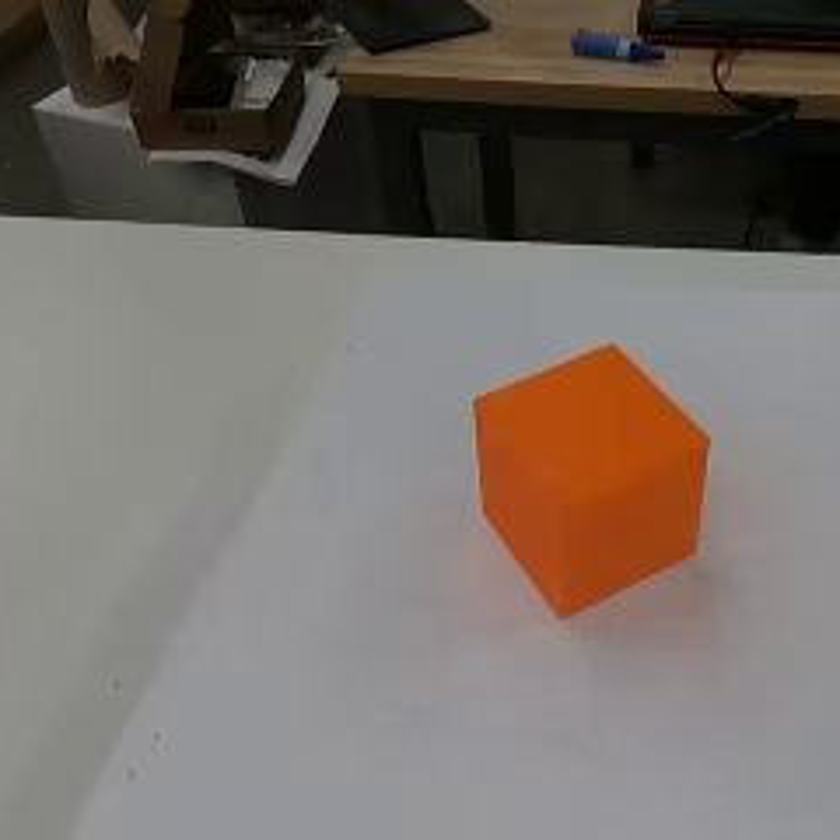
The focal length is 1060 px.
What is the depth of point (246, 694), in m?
0.299
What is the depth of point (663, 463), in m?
0.290
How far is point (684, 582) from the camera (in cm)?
31.9
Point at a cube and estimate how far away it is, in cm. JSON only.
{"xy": [589, 474], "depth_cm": 28.7}
